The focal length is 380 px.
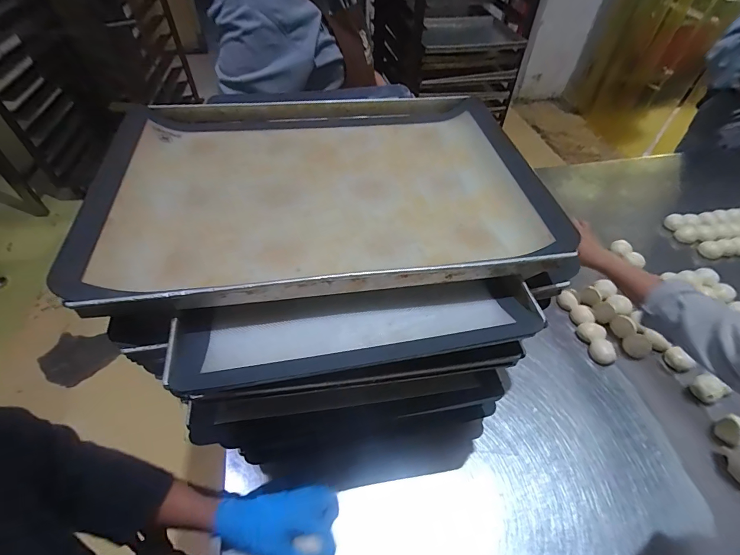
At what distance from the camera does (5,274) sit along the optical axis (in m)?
1.917

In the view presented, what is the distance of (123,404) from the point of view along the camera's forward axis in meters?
1.814

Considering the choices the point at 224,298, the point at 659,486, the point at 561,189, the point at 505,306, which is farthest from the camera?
the point at 561,189

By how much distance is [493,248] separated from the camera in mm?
456

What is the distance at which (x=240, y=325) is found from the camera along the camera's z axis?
0.407 m

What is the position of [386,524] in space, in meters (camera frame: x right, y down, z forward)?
(0.037, 0.536, 0.816)

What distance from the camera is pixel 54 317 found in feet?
5.883

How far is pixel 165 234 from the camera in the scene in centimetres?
43.4

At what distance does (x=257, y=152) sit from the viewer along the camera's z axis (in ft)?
1.840

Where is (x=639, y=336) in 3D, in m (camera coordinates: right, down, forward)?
(0.508, 0.112, 0.709)

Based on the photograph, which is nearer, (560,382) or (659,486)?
(659,486)

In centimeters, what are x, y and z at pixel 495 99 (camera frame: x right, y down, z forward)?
(68.6, -97.8, 206.8)

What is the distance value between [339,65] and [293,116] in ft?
1.221

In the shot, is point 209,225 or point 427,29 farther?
point 427,29

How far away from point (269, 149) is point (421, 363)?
0.386 m

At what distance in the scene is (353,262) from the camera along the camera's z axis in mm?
440

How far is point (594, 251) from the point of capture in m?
0.671

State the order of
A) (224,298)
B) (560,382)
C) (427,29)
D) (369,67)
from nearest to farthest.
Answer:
(224,298) → (560,382) → (369,67) → (427,29)

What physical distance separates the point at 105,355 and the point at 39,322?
0.500 m

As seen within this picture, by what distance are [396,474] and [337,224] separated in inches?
14.62

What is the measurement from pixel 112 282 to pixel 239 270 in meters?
0.122

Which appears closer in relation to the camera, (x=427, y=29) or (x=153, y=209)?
(x=153, y=209)

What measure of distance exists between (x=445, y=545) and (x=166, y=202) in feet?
2.620
